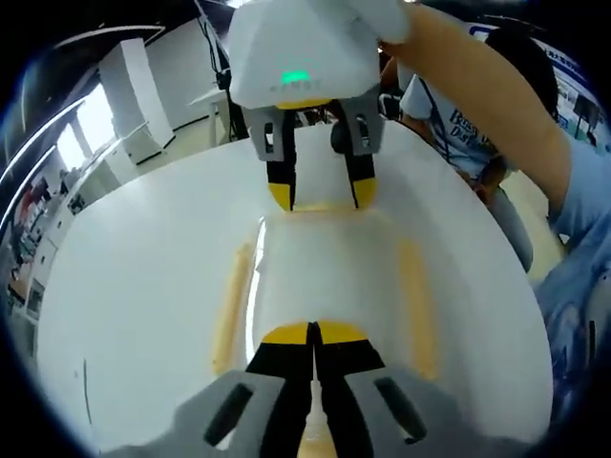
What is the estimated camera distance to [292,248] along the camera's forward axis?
187mm

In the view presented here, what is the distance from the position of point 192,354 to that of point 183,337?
0.063ft

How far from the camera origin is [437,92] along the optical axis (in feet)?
1.408

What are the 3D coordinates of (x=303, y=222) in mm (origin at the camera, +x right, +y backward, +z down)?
(-7, -207, -5)

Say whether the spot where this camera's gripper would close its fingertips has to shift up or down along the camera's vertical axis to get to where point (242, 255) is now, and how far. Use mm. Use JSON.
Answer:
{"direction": "up", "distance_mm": 24}

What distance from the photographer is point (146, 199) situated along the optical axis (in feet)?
0.976

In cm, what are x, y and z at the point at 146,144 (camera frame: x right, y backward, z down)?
(-300.7, -254.3, -153.3)

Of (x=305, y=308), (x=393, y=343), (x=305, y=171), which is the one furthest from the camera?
(x=305, y=171)

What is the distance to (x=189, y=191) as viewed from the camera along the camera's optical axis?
282mm

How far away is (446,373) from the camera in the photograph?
93mm

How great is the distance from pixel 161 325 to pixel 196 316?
4.7cm

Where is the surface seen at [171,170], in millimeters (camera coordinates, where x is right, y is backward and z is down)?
(-310, -359, -129)

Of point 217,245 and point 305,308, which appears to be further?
point 217,245

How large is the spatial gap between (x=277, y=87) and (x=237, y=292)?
0.516 feet

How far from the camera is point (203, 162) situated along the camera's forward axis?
34.5 centimetres

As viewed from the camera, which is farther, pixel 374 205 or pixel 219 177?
pixel 219 177

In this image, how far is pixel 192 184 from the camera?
0.295 m

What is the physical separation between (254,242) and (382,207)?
140mm

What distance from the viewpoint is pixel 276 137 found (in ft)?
0.482

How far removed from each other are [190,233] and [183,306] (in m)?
0.097

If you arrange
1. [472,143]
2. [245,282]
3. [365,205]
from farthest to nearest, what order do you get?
[472,143]
[365,205]
[245,282]

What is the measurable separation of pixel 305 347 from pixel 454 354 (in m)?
0.123

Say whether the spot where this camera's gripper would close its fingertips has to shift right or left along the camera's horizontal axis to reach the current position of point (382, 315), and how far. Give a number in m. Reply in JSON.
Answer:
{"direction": "right", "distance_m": 0.057}

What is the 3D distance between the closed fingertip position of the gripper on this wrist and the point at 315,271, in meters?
0.047

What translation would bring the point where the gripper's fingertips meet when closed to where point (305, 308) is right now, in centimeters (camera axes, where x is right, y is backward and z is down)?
(-0.2, -2.3, 1.2)

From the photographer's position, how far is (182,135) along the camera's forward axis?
125.28 inches

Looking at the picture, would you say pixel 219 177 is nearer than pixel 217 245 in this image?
No
